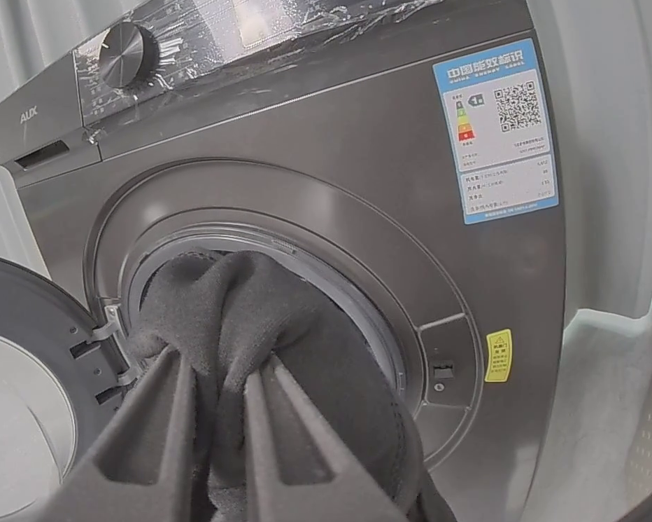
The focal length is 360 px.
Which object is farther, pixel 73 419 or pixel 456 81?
pixel 73 419

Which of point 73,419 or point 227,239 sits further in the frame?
point 73,419

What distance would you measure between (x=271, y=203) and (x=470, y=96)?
6.65 inches

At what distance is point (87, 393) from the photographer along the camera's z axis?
1.339 ft

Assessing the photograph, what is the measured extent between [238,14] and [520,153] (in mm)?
216

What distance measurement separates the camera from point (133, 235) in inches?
14.18

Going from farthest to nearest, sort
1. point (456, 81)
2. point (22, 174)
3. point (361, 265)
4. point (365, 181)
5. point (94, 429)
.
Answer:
point (94, 429) > point (22, 174) > point (361, 265) > point (365, 181) > point (456, 81)

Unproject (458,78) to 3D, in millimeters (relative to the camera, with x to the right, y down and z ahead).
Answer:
(90, -108, 215)

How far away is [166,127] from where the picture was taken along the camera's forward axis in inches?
10.69

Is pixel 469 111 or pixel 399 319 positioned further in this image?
pixel 399 319

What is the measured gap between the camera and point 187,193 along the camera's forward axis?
314 millimetres

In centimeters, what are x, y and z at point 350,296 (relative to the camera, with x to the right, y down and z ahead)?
(2.1, 3.0, 31.9)

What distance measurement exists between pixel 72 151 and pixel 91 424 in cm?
36.1

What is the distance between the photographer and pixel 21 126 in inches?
12.21

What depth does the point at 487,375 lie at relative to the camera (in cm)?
32.2

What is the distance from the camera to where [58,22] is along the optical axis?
2.341 ft

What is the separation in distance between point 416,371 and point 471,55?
258mm

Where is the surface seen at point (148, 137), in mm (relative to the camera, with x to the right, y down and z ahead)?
(-153, -104, 280)

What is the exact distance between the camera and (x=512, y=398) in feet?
1.08

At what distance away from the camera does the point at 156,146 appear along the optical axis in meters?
0.28

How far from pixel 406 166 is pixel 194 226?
197 mm

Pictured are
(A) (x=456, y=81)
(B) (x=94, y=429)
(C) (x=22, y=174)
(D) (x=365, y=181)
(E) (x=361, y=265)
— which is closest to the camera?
(A) (x=456, y=81)

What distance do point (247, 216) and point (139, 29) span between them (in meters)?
0.19
